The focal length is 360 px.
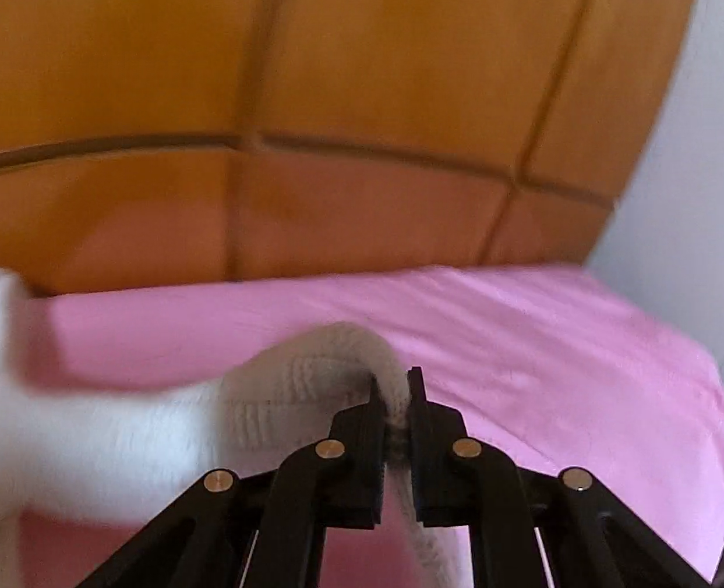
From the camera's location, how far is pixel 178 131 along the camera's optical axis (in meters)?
0.277

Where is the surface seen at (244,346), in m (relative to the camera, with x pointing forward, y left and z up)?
(0.346, 0.119, -0.052)

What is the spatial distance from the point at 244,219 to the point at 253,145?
0.081 m

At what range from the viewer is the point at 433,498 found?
6.7 cm

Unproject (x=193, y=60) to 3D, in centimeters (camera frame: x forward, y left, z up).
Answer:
(23.9, 15.3, 20.2)

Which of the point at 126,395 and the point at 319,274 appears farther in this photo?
the point at 319,274

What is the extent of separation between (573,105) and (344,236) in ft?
1.337

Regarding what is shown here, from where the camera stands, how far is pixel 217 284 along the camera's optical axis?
40.3 centimetres

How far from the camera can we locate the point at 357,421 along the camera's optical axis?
0.305 feet

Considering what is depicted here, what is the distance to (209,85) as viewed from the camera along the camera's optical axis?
10.30 inches

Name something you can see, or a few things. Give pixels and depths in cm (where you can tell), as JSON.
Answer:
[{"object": "pink bed", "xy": [537, 344], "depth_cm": 45.3}, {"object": "white knit", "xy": [299, 396]}]

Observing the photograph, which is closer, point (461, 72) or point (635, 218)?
point (461, 72)

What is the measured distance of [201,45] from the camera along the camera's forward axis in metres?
0.233

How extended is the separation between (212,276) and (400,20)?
0.342 metres

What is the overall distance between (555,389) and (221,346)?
0.385 m

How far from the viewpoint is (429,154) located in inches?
15.74

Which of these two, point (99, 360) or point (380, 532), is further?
point (99, 360)

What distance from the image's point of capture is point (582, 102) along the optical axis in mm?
428
